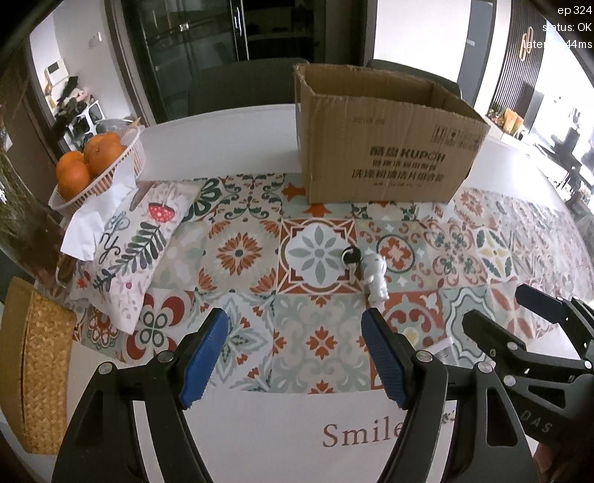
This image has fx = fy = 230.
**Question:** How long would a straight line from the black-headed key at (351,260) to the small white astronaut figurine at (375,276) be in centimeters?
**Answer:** 3.7 cm

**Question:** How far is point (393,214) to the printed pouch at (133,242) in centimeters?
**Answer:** 32.4 cm

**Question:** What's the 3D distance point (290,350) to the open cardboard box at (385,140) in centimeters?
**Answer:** 23.1 cm

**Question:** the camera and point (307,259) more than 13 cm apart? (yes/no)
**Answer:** Yes

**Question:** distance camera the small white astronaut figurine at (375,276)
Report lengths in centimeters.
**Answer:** 21.5 cm

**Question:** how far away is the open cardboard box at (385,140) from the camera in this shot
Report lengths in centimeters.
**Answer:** 20.5 cm

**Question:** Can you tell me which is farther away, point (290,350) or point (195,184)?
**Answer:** Point (195,184)

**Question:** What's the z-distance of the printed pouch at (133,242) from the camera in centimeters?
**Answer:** 21.0 cm

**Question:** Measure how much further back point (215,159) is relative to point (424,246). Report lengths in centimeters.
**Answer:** 11.0 cm

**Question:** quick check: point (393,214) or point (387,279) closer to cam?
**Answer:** Point (387,279)

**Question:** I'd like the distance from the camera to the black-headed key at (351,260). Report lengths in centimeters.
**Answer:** 24.3 cm

